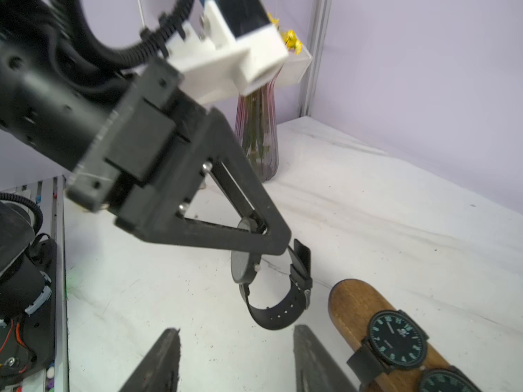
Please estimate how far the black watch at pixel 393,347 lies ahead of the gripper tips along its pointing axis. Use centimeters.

5.9

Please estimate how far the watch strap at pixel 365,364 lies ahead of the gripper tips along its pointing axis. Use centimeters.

5.6

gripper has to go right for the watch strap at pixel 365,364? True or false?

true

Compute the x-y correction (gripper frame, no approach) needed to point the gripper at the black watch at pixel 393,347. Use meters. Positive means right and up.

(+0.126, -0.090)

